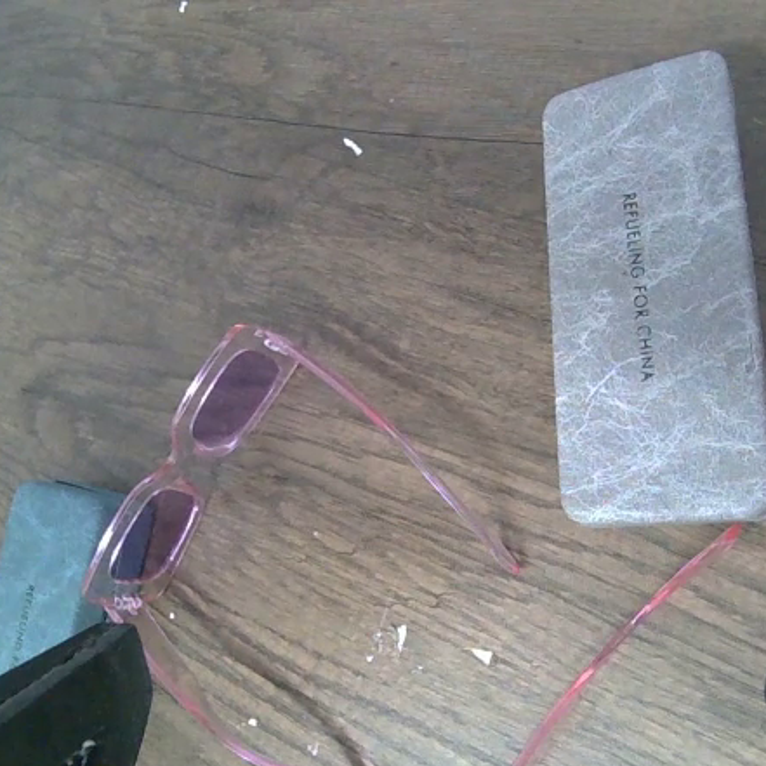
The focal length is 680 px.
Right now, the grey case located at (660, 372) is 5.8 inches from the gripper tips.
